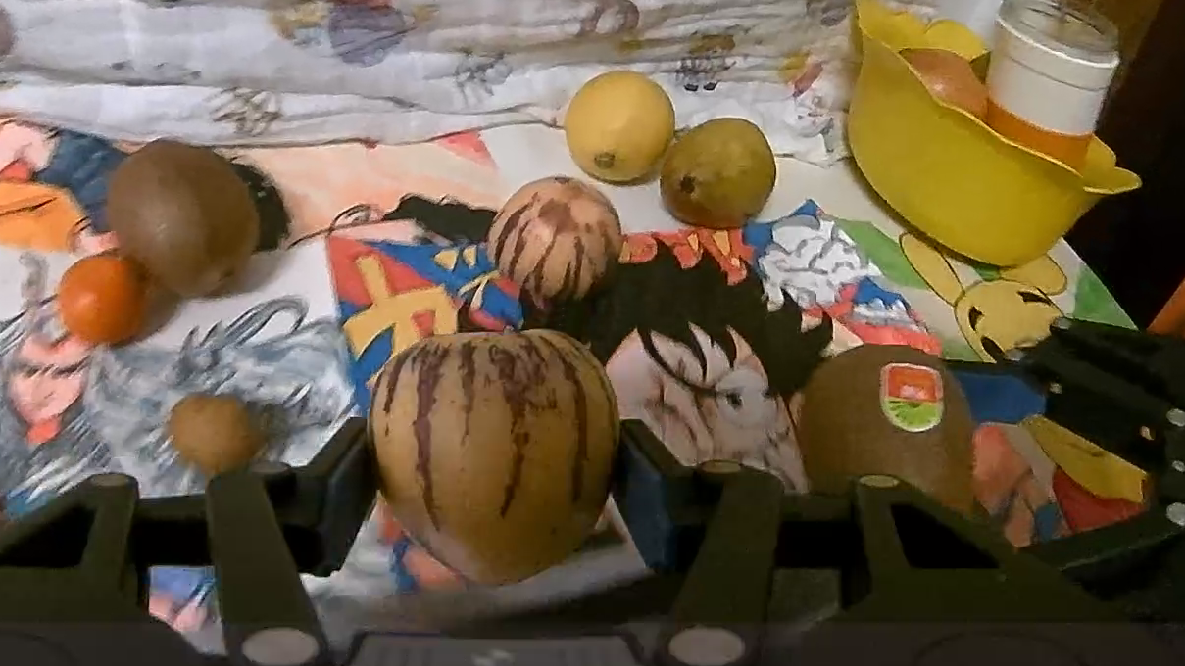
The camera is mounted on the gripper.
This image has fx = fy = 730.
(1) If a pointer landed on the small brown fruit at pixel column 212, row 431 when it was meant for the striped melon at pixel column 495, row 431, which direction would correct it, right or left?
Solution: right
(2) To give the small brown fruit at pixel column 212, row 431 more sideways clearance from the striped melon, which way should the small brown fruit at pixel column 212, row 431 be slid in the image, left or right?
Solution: left
